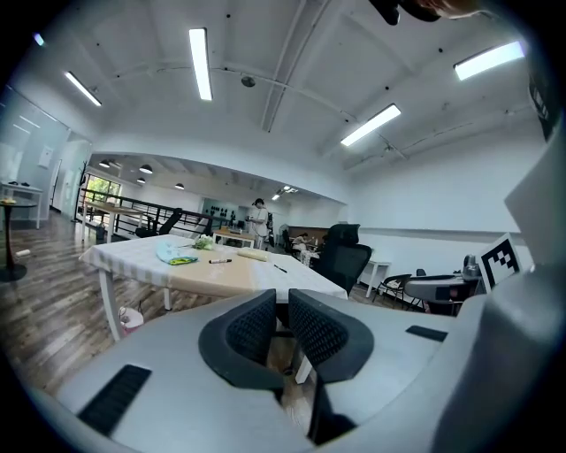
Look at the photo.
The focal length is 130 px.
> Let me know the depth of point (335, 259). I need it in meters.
Approx. 1.219 meters
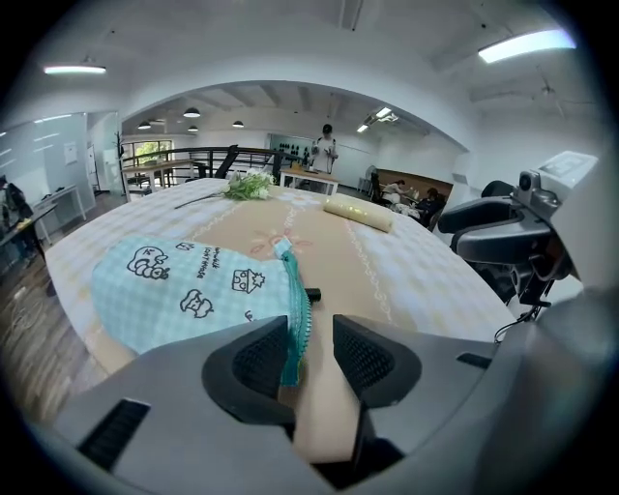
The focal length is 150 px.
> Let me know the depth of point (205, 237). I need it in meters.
Approx. 0.233 meters
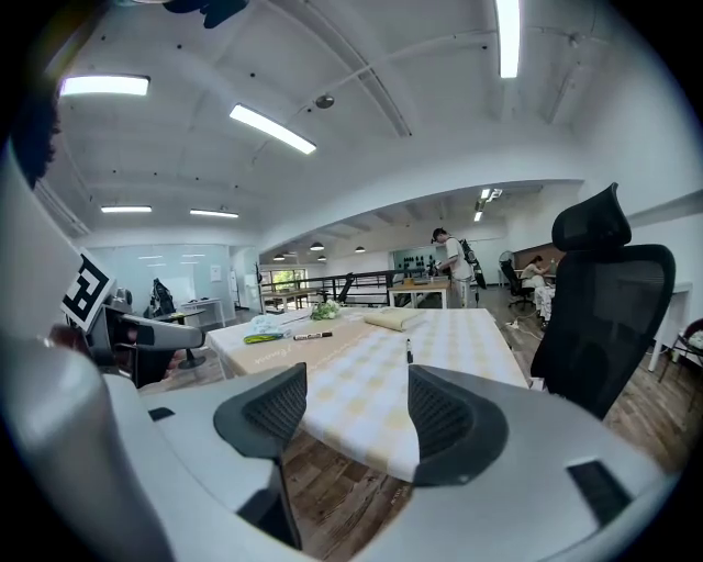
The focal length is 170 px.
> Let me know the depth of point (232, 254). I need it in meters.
Approx. 4.991 meters
